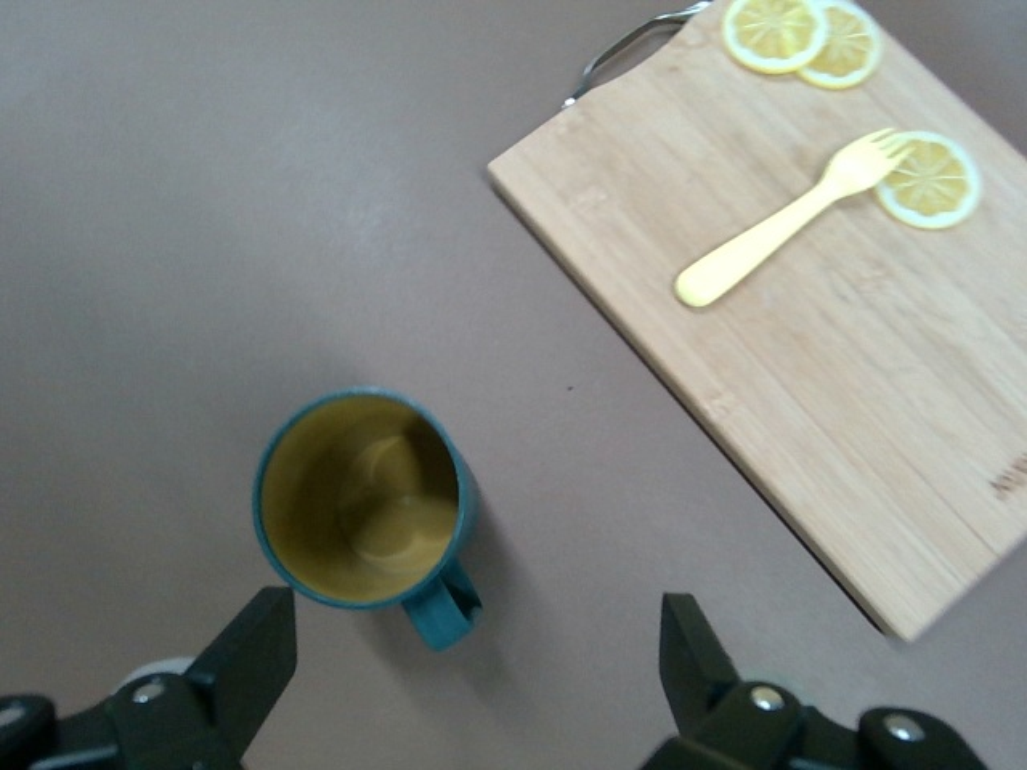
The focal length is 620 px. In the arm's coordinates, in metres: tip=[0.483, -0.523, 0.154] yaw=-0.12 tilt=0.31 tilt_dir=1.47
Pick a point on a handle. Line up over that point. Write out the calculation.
Handle: at (443, 610)
Where the gripper would land: (503, 581)
Gap right in the picture ~ -0.020 m
Gap up in the picture ~ -0.003 m
Picture right, in the arm's axes = (cos(yaw), sin(yaw)) = (cos(-0.12), sin(-0.12)) = (0.993, -0.120)
Picture up, in the arm's axes = (-sin(yaw), cos(yaw)) = (0.120, 0.993)
Move = gap right * picture right + gap up * picture up = -0.020 * (0.993, -0.120) + (-0.003) * (0.120, 0.993) = (-0.020, -0.001) m
Goal = tip + move = (0.483, -0.523) + (-0.020, -0.001) = (0.463, -0.524) m
Distance to move = sqrt((-0.020)**2 + (-0.001)**2) = 0.02002 m
Lined up already (within 0.02 m)? 0.02002 >= 0.02, so no
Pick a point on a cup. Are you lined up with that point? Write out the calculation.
Cup: at (365, 493)
Where the gripper would land: (503, 581)
Gap right in the picture ~ -0.073 m
Gap up in the picture ~ 0.047 m
Picture right, in the arm's axes = (cos(yaw), sin(yaw)) = (cos(-0.12), sin(-0.12)) = (0.993, -0.120)
Picture up, in the arm's axes = (-sin(yaw), cos(yaw)) = (0.120, 0.993)
Move = gap right * picture right + gap up * picture up = -0.073 * (0.993, -0.120) + 0.047 * (0.120, 0.993) = (-0.067, 0.055) m
Goal = tip + move = (0.483, -0.523) + (-0.067, 0.055) = (0.416, -0.468) m
Distance to move = sqrt((-0.067)**2 + 0.055**2) = 0.087 m
Lined up (within 0.02 m)? 0.087 >= 0.02, so no
